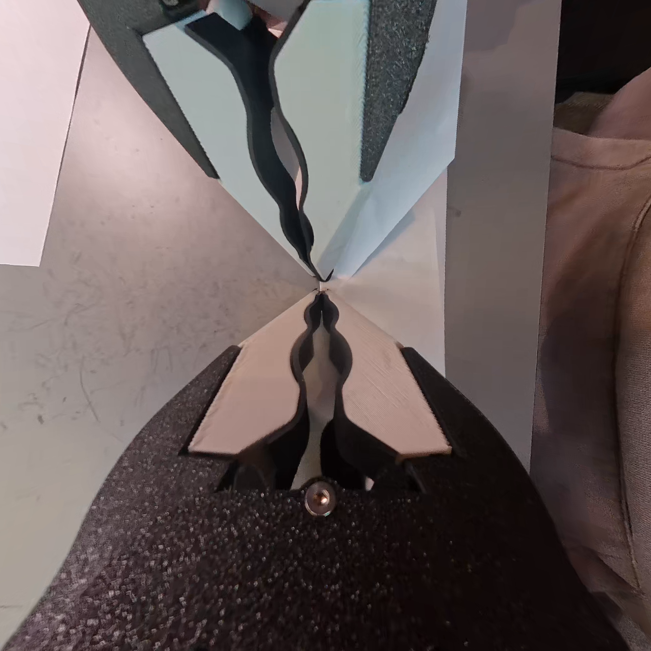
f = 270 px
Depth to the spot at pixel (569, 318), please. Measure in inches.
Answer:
6.5 inches.
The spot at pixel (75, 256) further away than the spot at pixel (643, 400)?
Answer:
Yes.
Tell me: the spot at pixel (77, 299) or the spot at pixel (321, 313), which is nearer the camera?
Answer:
The spot at pixel (321, 313).
